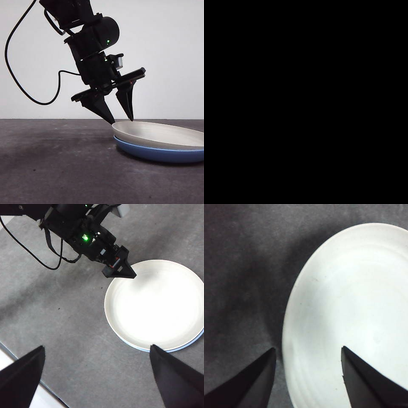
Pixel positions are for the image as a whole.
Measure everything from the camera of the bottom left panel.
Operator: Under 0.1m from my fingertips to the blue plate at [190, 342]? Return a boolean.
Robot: False
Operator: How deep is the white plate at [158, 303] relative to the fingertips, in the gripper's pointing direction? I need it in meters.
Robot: 0.281m
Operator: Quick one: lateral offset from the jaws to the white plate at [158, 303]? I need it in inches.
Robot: Right 5.1in
